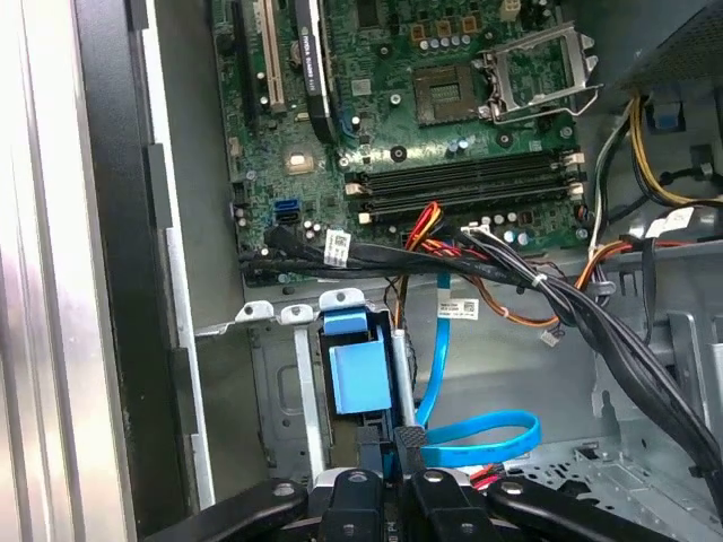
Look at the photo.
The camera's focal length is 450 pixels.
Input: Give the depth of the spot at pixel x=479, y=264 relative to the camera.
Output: The camera is 25.5 cm from the spot at pixel x=479, y=264.
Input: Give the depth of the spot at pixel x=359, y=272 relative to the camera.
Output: The camera is 24.9 cm from the spot at pixel x=359, y=272.
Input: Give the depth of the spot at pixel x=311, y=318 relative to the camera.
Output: The camera is 17.2 cm from the spot at pixel x=311, y=318.
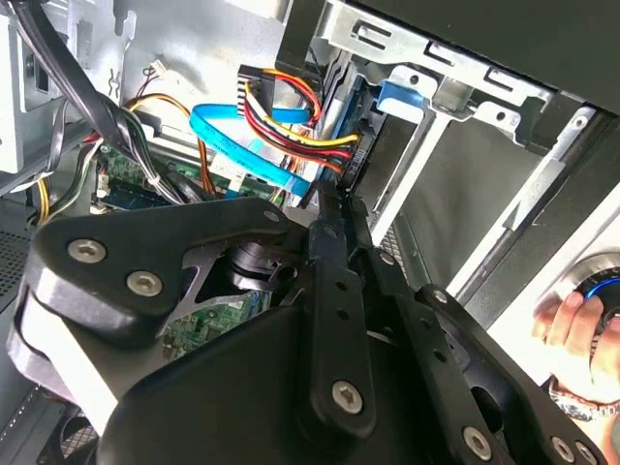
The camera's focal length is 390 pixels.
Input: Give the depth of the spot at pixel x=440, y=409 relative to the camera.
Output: The camera is 6.9 cm from the spot at pixel x=440, y=409.
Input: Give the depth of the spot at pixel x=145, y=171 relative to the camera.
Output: The camera is 23.7 cm from the spot at pixel x=145, y=171.
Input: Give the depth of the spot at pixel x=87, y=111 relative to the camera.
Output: The camera is 18.1 cm from the spot at pixel x=87, y=111.
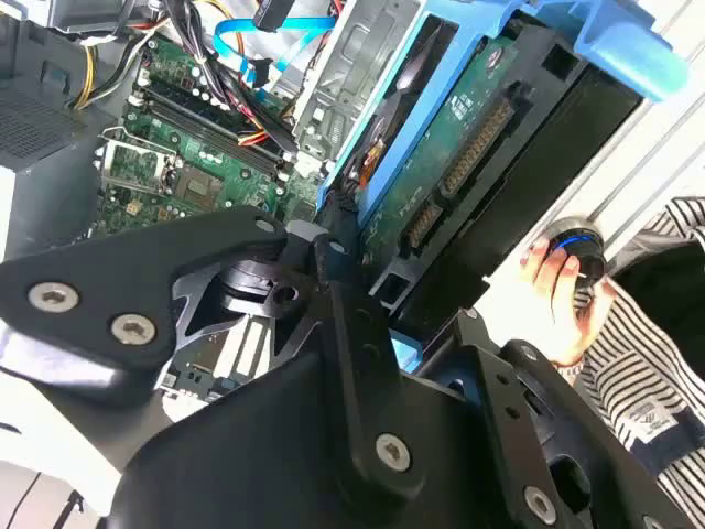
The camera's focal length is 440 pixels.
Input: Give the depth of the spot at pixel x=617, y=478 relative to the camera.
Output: The camera is 8.2 cm from the spot at pixel x=617, y=478.
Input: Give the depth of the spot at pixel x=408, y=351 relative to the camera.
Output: The camera is 12.5 cm from the spot at pixel x=408, y=351.
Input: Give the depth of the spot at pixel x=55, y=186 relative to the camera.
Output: The camera is 37.0 cm from the spot at pixel x=55, y=186.
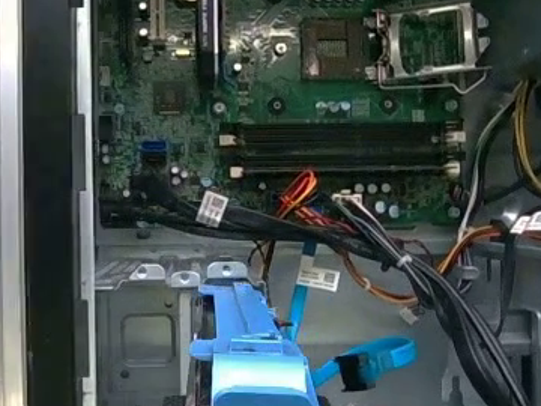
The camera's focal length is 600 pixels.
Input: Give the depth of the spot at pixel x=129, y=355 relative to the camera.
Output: The camera is 40.0 cm from the spot at pixel x=129, y=355.
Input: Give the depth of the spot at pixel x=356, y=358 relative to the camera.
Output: The camera is 24.1 cm from the spot at pixel x=356, y=358.
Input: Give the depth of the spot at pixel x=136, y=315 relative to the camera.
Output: The camera is 40.1 cm from the spot at pixel x=136, y=315.
